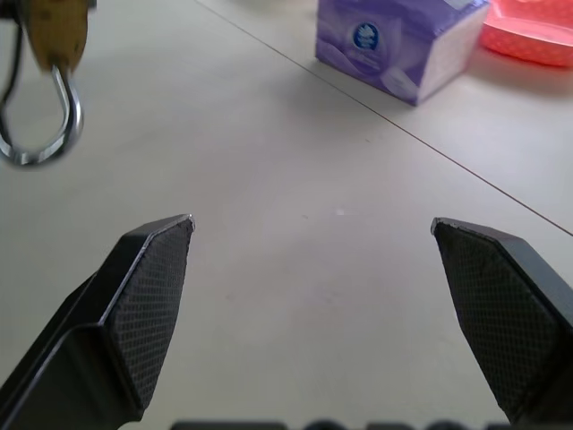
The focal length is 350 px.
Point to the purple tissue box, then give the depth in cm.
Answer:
[400,40], 27.1 cm

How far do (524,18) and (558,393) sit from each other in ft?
1.428

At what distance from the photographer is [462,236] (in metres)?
0.085

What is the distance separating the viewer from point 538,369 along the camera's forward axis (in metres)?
0.062

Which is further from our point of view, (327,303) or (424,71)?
(424,71)

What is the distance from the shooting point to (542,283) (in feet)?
0.208

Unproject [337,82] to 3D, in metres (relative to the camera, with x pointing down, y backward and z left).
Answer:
(-0.128, -0.341, -0.054)

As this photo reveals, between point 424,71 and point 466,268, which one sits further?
point 424,71

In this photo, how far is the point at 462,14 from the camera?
0.854ft

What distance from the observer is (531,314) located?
63 mm

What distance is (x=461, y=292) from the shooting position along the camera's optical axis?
0.086m

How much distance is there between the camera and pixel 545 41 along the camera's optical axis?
31.6 centimetres

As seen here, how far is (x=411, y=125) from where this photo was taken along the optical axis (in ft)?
0.967

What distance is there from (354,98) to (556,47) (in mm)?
187

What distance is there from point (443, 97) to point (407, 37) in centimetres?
7.6

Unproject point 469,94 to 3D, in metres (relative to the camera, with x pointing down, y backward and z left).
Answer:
(-0.108, -0.314, -0.168)

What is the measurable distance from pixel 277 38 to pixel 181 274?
0.379 metres

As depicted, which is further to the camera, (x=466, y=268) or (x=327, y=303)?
(x=327, y=303)
